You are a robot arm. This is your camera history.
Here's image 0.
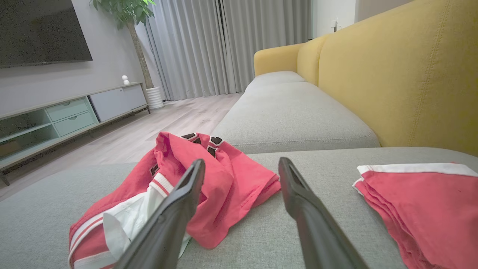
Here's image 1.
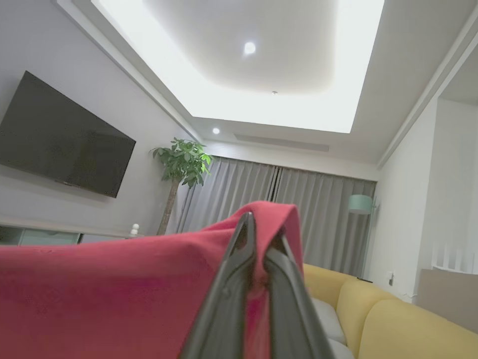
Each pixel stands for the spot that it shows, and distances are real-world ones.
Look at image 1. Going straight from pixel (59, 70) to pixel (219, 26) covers 1440 millimetres.
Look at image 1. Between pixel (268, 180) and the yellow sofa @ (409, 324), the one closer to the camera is the yellow sofa @ (409, 324).
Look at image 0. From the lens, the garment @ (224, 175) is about 246 millimetres away.
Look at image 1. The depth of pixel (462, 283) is 984 millimetres.
